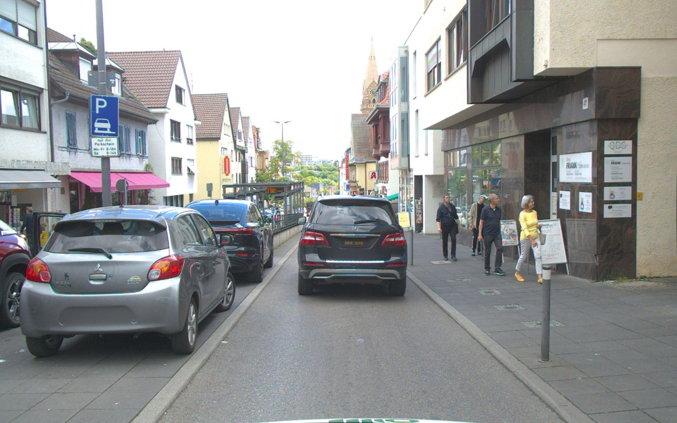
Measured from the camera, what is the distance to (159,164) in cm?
4076

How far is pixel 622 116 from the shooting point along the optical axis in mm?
10087

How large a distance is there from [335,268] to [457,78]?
10234mm

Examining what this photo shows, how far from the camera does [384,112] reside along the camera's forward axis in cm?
4463

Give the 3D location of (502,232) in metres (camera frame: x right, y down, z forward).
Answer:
(3.43, 0.51, 12.28)

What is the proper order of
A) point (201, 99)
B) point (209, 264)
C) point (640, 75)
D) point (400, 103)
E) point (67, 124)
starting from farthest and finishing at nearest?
point (201, 99) → point (400, 103) → point (67, 124) → point (640, 75) → point (209, 264)

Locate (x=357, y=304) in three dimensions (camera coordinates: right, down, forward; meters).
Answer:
(0.22, 1.46, 9.05)

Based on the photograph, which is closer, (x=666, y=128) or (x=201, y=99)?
(x=666, y=128)

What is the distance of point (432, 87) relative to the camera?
22.7 m

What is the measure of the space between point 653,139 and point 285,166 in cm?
3745

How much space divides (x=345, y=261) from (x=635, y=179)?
5.47 meters

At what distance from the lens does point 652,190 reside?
10.3m

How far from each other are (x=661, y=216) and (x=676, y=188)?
0.55 m

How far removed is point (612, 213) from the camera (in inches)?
405

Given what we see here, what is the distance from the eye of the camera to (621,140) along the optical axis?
33.6 ft

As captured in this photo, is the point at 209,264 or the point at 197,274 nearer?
the point at 197,274

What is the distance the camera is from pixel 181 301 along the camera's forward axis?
5511 millimetres

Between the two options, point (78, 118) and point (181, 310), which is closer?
point (181, 310)

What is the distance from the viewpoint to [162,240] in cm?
563

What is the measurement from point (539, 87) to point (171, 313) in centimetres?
985

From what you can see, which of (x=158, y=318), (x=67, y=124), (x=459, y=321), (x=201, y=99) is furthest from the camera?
(x=201, y=99)

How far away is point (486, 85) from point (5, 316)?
443 inches

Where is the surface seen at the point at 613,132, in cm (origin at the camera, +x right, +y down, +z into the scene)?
(481, -130, 1018)
